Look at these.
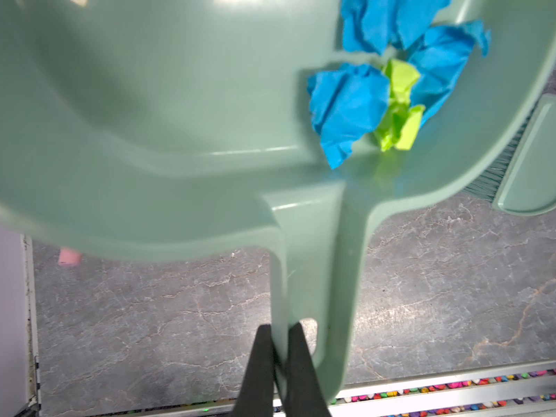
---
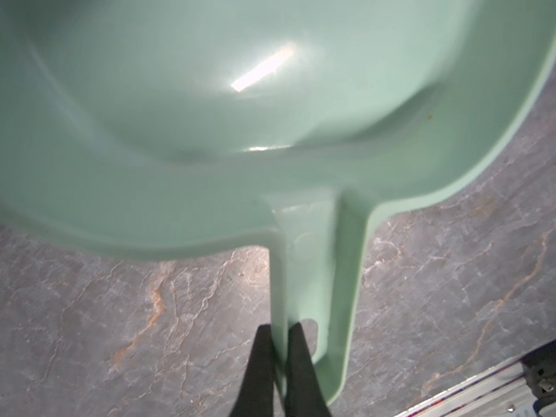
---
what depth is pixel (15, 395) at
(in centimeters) 19.5cm
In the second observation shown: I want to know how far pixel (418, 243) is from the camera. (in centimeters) 19.0cm
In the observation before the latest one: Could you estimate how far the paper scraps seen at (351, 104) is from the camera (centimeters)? 7.7cm
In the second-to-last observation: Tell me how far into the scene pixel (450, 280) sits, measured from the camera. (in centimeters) 34.7cm
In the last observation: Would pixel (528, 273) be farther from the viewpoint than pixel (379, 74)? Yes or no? yes
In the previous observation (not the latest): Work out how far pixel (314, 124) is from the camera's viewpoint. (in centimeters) 7.9cm
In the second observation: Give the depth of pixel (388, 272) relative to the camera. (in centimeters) 19.7cm
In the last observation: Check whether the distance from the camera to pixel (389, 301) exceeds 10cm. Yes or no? yes
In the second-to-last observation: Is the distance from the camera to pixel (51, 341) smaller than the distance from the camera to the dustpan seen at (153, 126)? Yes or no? no
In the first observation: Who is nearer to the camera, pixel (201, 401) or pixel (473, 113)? pixel (473, 113)
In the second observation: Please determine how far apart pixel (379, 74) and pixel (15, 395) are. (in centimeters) 33.6cm
